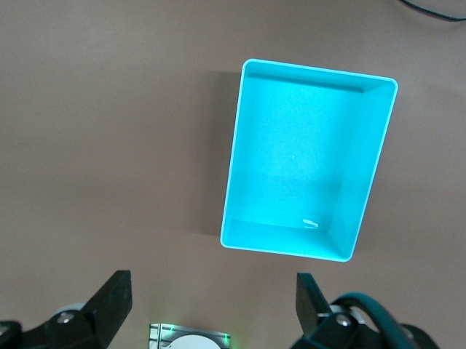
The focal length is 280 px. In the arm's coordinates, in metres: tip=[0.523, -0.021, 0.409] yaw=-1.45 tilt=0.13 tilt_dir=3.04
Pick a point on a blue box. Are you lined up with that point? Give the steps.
Blue box: pixel (311, 126)
Going straight down, the gripper lands at: (233, 155)
Gap right in the image: about 0.152 m
Gap up in the image: about 0.056 m
Image right, in the arm's axes = (cos(yaw), sin(yaw)) = (cos(-1.45), sin(-1.45)) = (0.121, -0.993)
Image up, in the arm's axes = (-sin(yaw), cos(yaw)) = (0.993, 0.121)
Move = gap right * image right + gap up * image up = 0.152 * (0.121, -0.993) + 0.056 * (0.993, 0.121) = (0.074, -0.144) m
New position = tip + move = (0.523, -0.021) + (0.074, -0.144) = (0.597, -0.165) m
Distance to move = sqrt(0.074^2 + (-0.144)^2) = 0.162 m
Lined up (within 0.02 m)? 0.162 >= 0.02, so no
